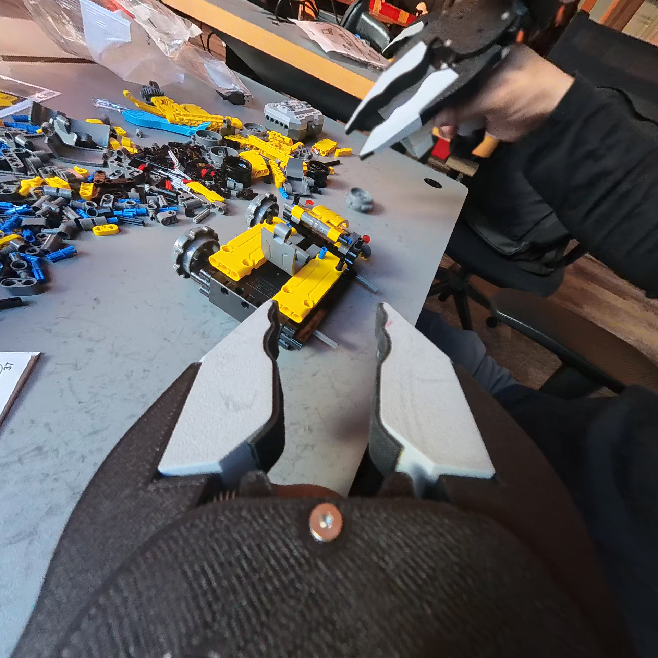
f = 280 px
**is the grey table near [107, 356] behind the surface at [535, 355] depth-wise
Write 1 for yes and 0 for no.**
0

**Would the surface at [226, 285] be farther from the viewpoint than the surface at [625, 300]? Write 1 for yes and 0 for no.**
0

**I'd like the distance from the camera to the booklet near [14, 377]. Use inches.**
Approximately 5.3 inches.

**Which one's nearer, the surface at [266, 173] or the surface at [83, 354]?**
The surface at [83, 354].

